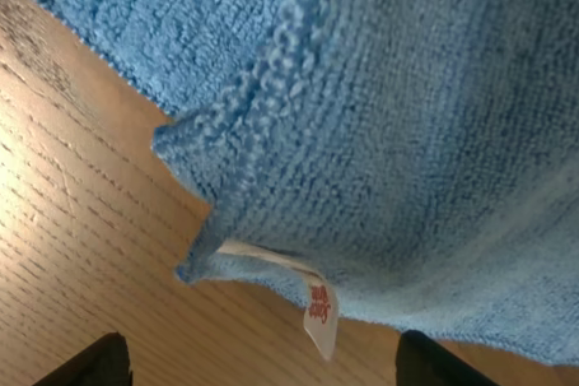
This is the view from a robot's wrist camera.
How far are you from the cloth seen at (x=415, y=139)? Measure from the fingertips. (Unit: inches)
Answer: approx 2.8 in
